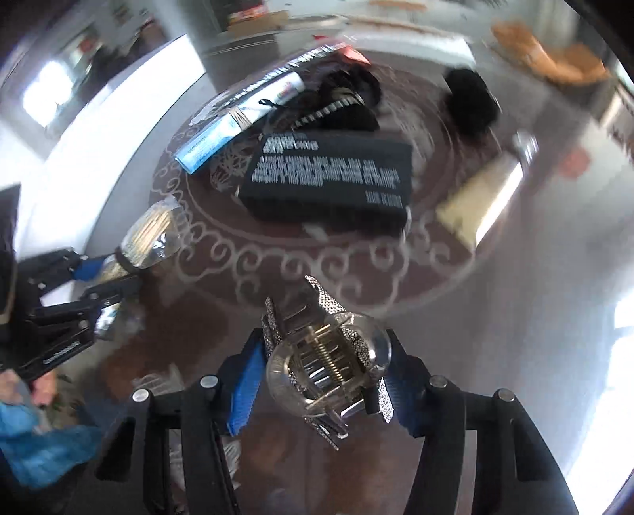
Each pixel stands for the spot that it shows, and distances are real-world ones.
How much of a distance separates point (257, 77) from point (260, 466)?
319 millimetres

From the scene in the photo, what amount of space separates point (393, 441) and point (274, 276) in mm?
115

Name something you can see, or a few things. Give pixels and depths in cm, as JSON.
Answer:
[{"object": "hair clip", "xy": [329, 365], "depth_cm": 9.4}]

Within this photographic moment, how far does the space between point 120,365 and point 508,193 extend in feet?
1.09

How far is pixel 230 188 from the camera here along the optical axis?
0.553 feet

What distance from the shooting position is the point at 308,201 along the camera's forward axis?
0.12 m

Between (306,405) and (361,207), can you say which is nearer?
(306,405)

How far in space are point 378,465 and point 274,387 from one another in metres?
0.07

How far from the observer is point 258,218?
14.8cm

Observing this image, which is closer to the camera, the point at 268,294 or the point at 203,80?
the point at 268,294

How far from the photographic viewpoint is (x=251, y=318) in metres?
0.14

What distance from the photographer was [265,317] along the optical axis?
0.422 feet

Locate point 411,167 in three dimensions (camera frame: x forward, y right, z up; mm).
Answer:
(115, 48, 56)

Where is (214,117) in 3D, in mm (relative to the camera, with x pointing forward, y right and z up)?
(169, -94, 138)

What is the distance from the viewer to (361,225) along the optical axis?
0.12m

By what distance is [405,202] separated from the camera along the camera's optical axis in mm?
109

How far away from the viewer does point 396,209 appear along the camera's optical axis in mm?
108

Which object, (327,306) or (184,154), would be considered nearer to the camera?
(327,306)
